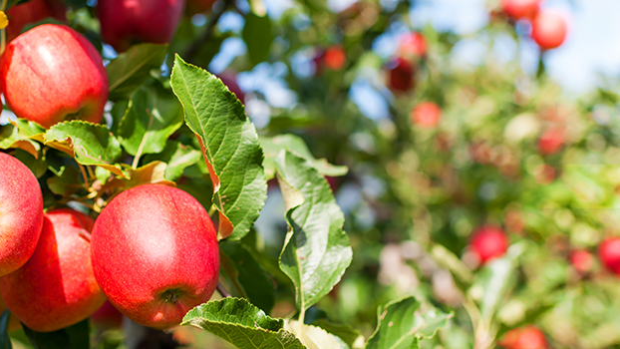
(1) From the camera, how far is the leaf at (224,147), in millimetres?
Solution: 311 millimeters.
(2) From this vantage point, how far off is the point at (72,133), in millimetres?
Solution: 317 millimeters.
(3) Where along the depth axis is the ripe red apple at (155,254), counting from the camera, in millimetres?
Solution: 287 millimeters.
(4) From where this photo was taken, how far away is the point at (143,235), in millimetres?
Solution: 292 millimeters.
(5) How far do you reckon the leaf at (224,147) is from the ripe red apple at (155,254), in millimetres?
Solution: 67 millimeters.
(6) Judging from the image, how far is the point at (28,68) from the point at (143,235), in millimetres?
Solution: 118 millimeters.
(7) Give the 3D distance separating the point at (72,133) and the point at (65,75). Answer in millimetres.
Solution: 37 millimeters.
